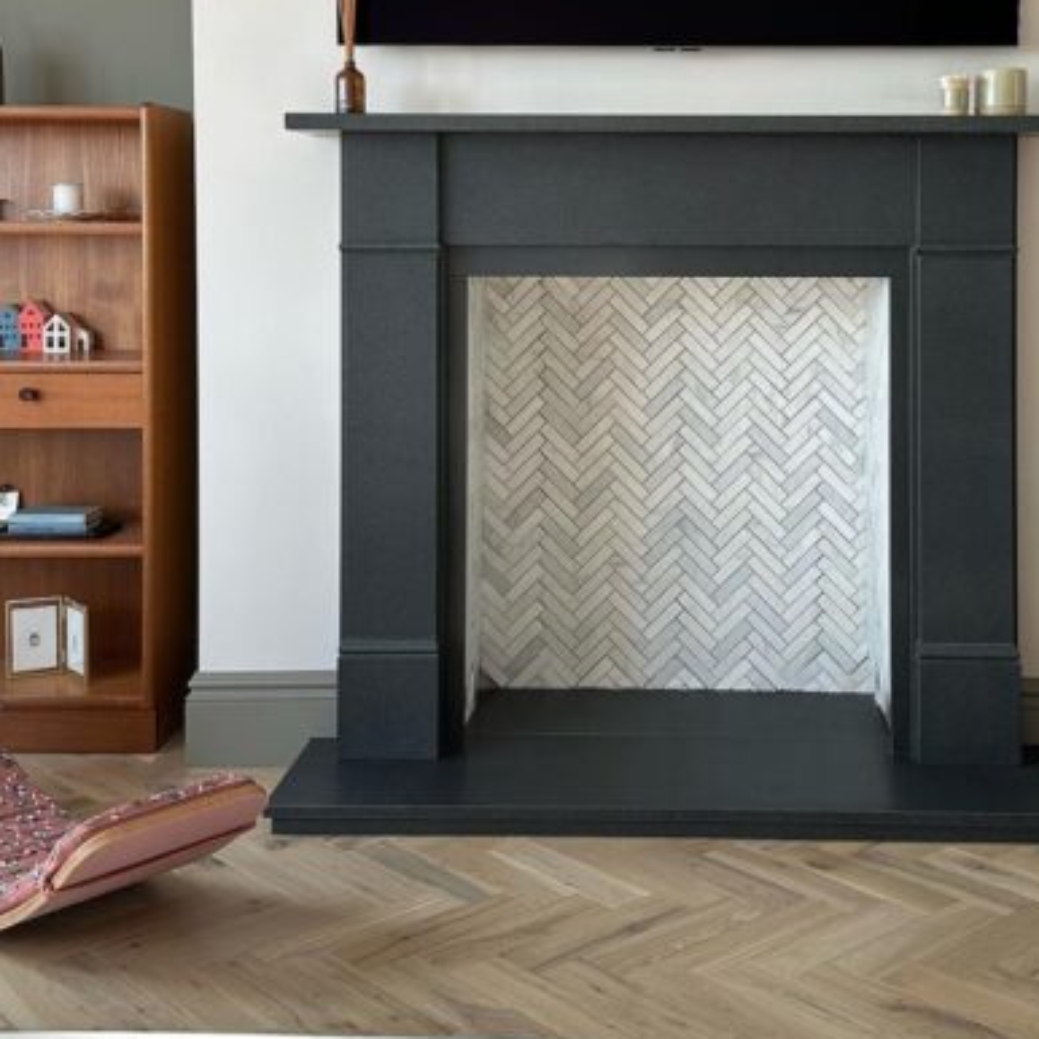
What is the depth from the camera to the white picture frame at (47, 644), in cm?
370.1
